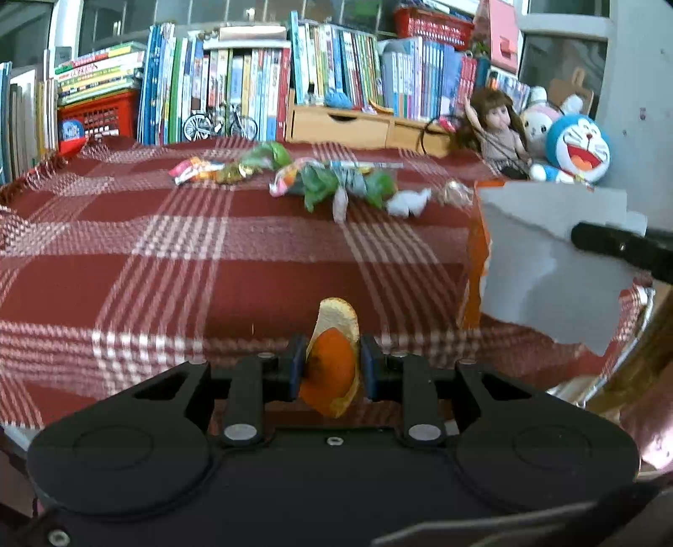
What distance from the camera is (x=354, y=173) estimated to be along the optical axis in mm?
366

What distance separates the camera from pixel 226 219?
31.5cm

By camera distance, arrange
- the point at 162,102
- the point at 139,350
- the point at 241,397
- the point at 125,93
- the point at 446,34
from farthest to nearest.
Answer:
1. the point at 446,34
2. the point at 162,102
3. the point at 125,93
4. the point at 139,350
5. the point at 241,397

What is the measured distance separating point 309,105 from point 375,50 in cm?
23.5

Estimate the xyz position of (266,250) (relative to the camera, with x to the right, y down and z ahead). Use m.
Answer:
(-0.062, -0.013, 0.278)

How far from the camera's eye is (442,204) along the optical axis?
0.441 m

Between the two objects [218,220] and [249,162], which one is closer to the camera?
[218,220]

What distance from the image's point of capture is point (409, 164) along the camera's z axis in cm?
62.1

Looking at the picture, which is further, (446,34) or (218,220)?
(446,34)

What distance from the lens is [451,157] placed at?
0.711 meters

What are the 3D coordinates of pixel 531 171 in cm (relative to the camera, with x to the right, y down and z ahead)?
(42.3, -20.3, 56.0)

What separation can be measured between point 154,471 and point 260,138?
29.43 inches

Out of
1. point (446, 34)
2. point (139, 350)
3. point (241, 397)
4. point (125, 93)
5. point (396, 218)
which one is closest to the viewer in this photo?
point (241, 397)

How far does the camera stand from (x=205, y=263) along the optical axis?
24.9cm

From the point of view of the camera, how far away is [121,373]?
0.179 metres

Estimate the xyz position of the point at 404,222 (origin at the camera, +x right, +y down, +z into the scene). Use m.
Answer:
(0.083, -0.051, 0.368)

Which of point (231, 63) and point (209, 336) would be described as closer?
point (209, 336)

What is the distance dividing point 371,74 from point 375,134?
0.559 ft

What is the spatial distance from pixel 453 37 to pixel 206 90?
65.7cm

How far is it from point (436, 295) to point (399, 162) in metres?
0.448

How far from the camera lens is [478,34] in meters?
0.676

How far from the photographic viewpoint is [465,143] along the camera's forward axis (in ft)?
2.374

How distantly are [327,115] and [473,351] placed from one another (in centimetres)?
62.9
